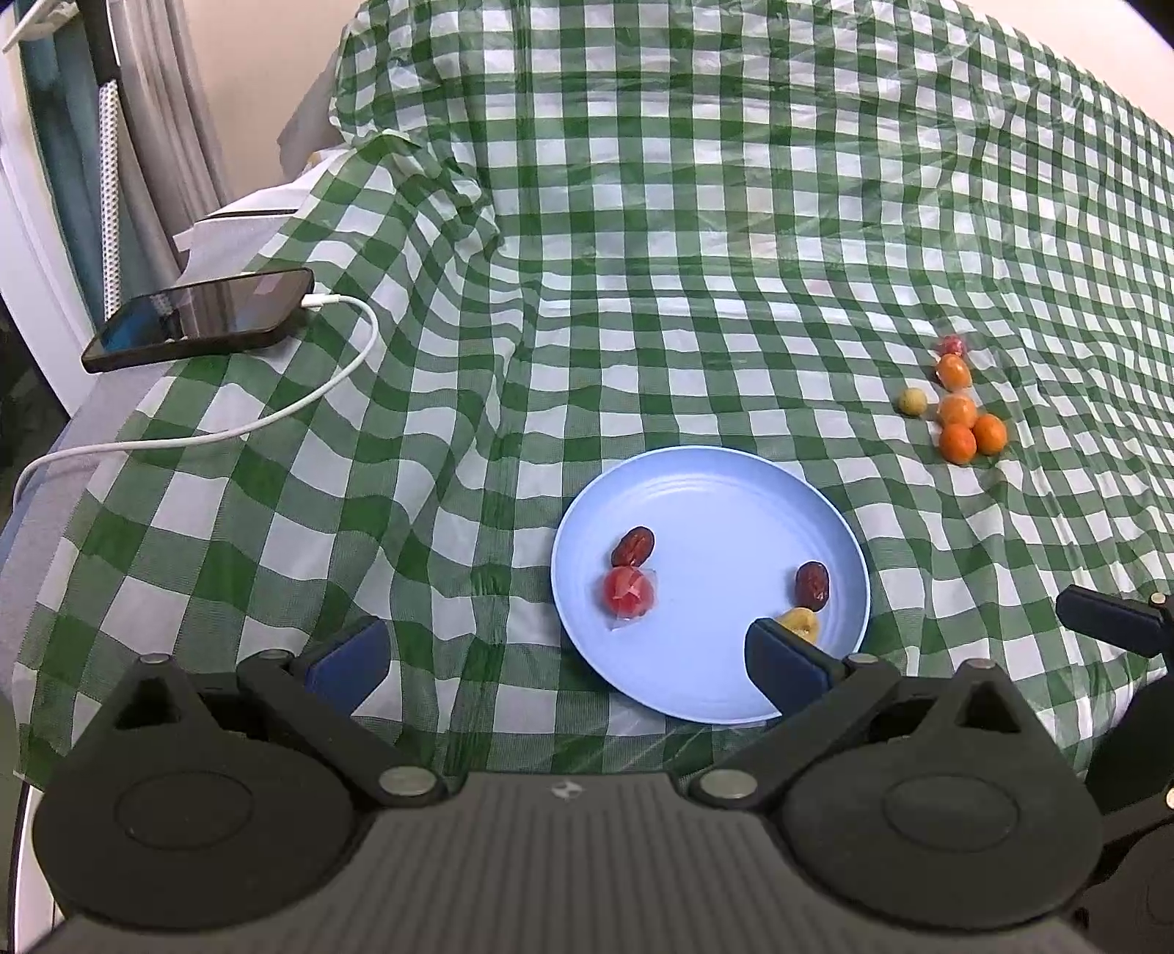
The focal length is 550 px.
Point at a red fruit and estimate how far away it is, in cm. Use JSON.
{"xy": [629, 594], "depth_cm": 30.3}
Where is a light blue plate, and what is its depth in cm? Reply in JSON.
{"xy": [735, 525], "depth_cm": 35.8}
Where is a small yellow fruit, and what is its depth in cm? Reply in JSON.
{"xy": [910, 402], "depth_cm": 43.0}
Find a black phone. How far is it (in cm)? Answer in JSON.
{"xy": [242, 312], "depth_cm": 26.4}
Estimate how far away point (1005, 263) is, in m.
0.527
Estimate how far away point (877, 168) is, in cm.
51.8
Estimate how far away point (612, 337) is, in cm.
50.8
